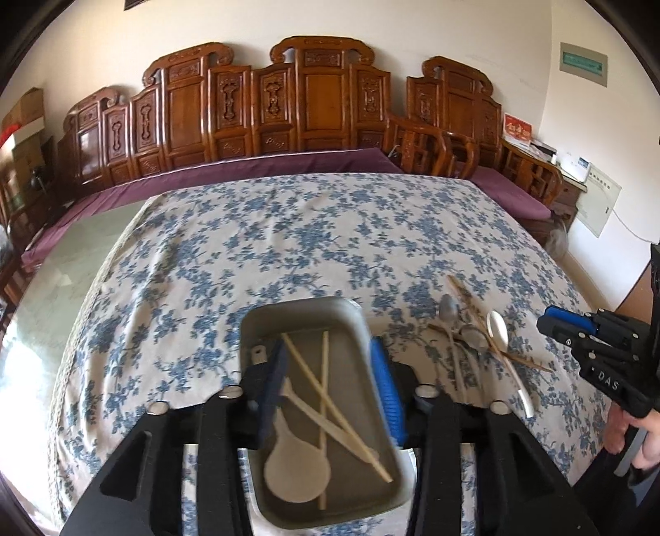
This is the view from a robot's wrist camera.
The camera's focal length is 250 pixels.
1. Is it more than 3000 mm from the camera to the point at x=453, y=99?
nope
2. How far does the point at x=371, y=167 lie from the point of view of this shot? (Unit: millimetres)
approx. 988 mm
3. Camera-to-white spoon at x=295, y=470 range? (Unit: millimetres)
approx. 173 mm
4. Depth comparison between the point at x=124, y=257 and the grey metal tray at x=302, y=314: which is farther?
the point at x=124, y=257
